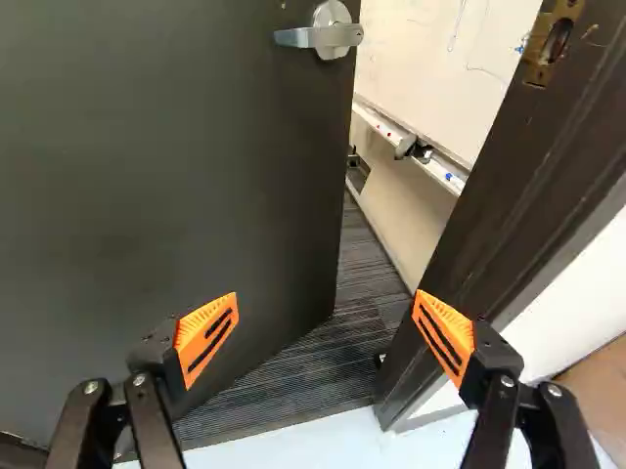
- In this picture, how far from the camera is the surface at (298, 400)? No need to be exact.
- ~86 cm
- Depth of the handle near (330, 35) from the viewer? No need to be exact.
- ~35 cm
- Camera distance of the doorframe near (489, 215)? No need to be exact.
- ~29 cm
